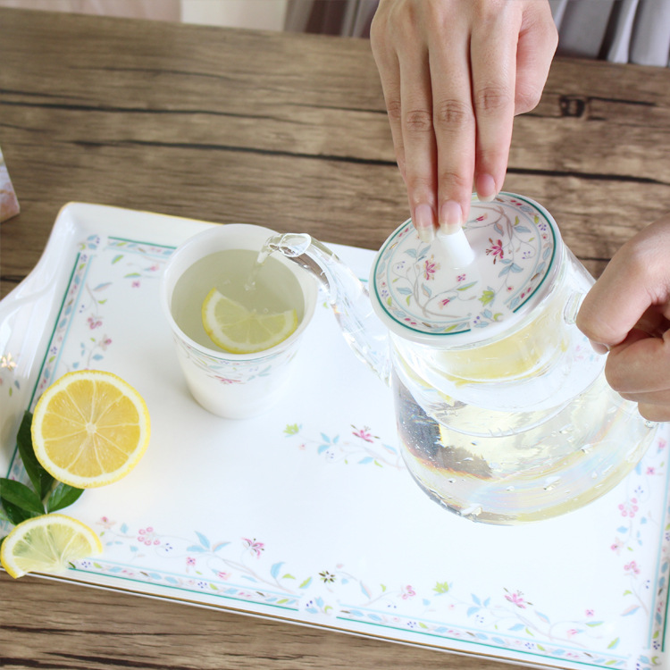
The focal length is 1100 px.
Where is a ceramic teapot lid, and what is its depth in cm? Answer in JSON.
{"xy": [464, 286], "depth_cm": 44.9}
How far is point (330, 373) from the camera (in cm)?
63.2
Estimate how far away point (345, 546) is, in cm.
57.7
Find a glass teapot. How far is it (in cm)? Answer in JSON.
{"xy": [488, 362], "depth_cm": 47.2}
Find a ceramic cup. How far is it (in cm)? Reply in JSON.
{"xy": [204, 355], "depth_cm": 53.8}
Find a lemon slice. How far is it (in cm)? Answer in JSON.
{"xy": [90, 429], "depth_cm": 57.3}
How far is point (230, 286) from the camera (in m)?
0.581
